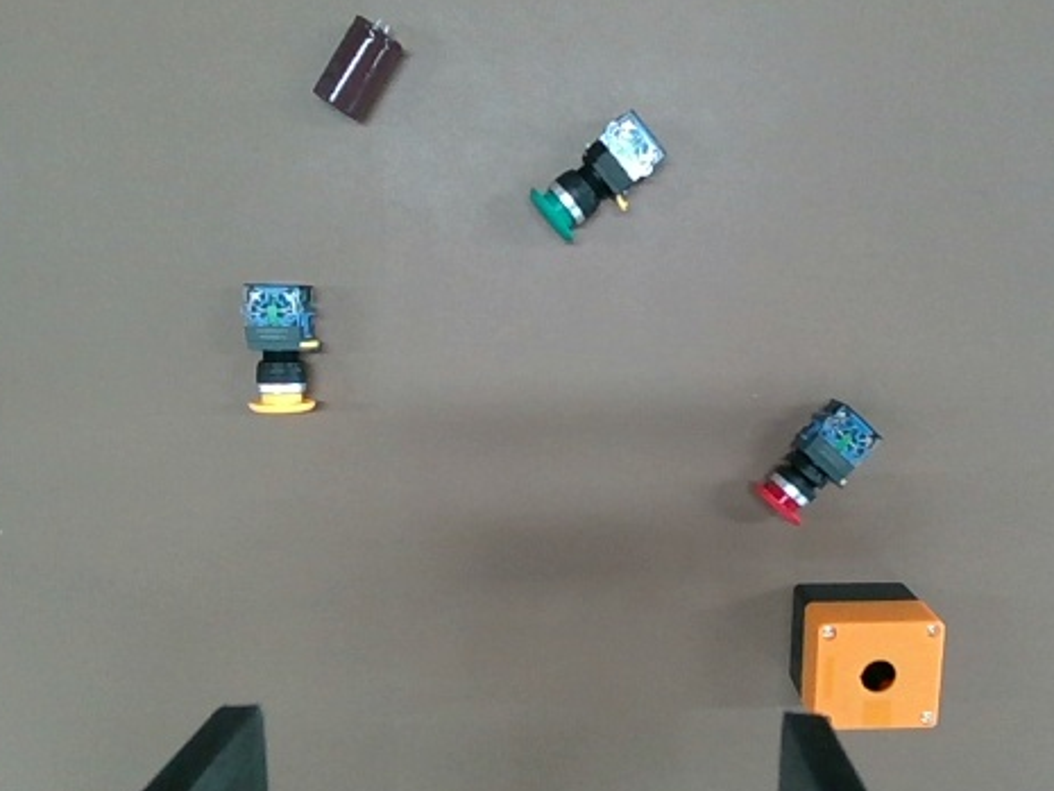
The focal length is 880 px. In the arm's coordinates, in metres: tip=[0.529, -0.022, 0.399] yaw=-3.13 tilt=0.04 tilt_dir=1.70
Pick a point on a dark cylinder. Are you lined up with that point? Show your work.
Dark cylinder: pixel (352, 80)
Going straight down, the gripper lands at: (561, 404)
Error right in the picture ≈ -0.116 m
Error up in the picture ≈ 0.193 m
Picture right, in the arm's axes = (cos(yaw), sin(yaw)) = (cos(-3.13), sin(-3.13)) = (-1.000, -0.012)
Picture up, in the arm's axes = (-sin(yaw), cos(yaw)) = (0.012, -1.000)
Move = error right × picture right + error up × picture up = -0.116 × (-1.000, -0.012) + 0.193 × (0.012, -1.000) = (0.118, -0.192) m
New position = tip + move = (0.529, -0.022) + (0.118, -0.192) = (0.647, -0.214) m
Length of the move = √(0.118² + (-0.192)²) = 0.225 m
Lined up (within 0.02 m)? 0.225 ≥ 0.02, so no
